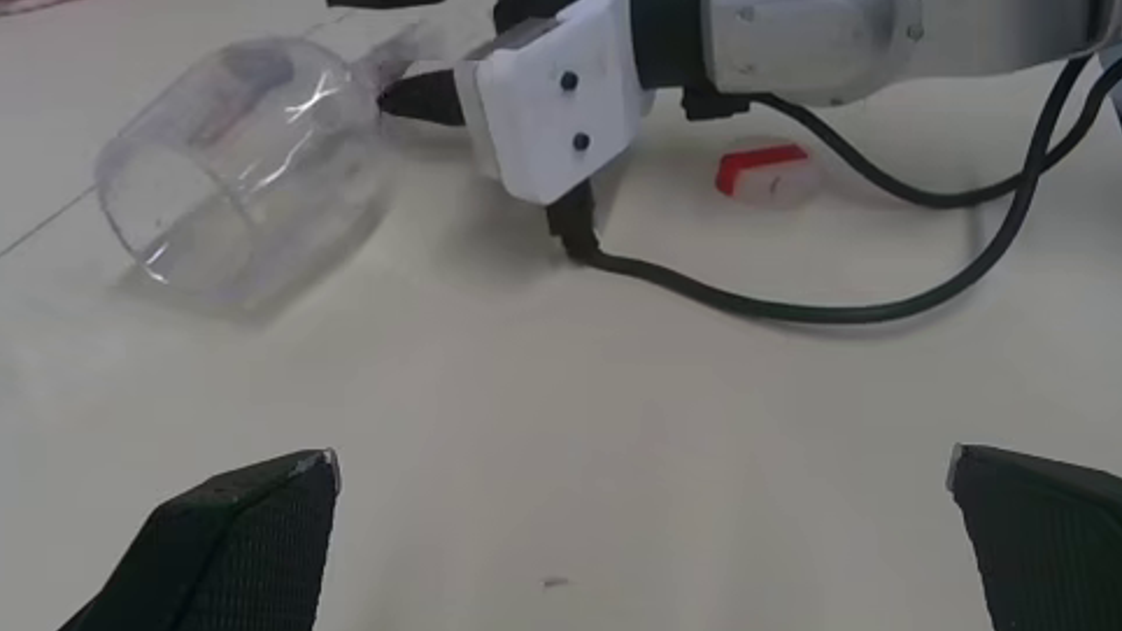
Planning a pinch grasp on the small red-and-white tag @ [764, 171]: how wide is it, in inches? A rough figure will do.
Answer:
1 inch
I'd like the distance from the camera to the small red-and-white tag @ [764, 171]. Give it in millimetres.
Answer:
348 millimetres
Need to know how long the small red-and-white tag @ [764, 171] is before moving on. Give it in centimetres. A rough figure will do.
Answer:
4 centimetres
